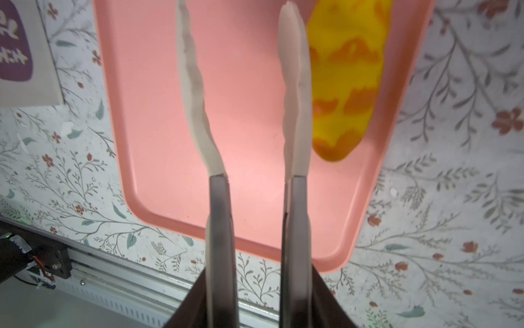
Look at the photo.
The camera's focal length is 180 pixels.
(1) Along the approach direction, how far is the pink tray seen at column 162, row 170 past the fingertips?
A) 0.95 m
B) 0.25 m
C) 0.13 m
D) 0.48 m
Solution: C
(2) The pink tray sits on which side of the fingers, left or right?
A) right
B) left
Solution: B
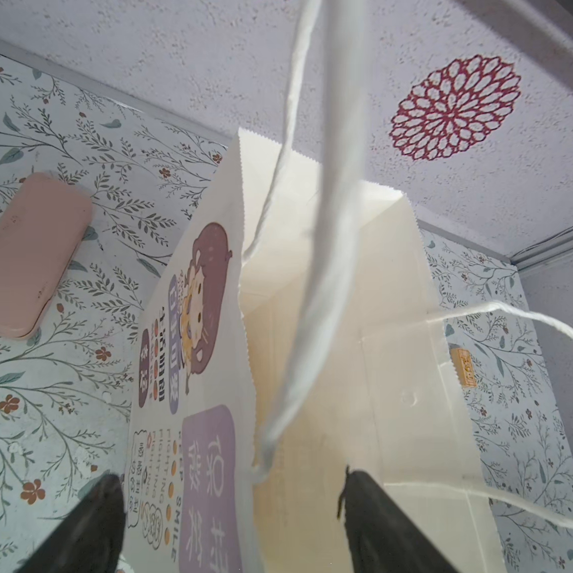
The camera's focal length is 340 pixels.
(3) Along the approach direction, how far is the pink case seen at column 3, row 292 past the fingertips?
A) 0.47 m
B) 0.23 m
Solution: B
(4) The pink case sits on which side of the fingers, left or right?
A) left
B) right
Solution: A
